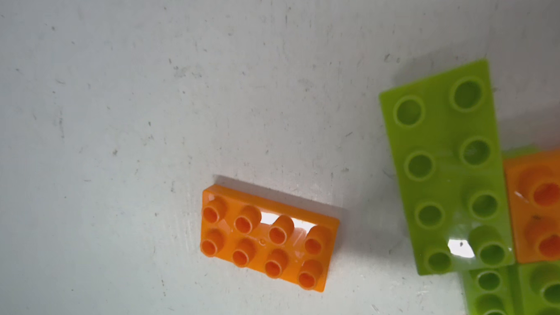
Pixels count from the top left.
Pretend the robot grabs the lime green brick at (438, 111) and brings it to the orange lego brick at (261, 234). Does the gripper carry it left or right in the frame? Answer in JSON.

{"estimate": "left"}

As seen in the frame, should the orange lego brick at (261, 234) be carried up or down to reach the lime green brick at (438, 111)? Answer in JSON.

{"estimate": "up"}

Would the robot find the orange lego brick at (261, 234) too wide for its fingers, which open to 1.5 cm? Answer in JSON.

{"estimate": true}

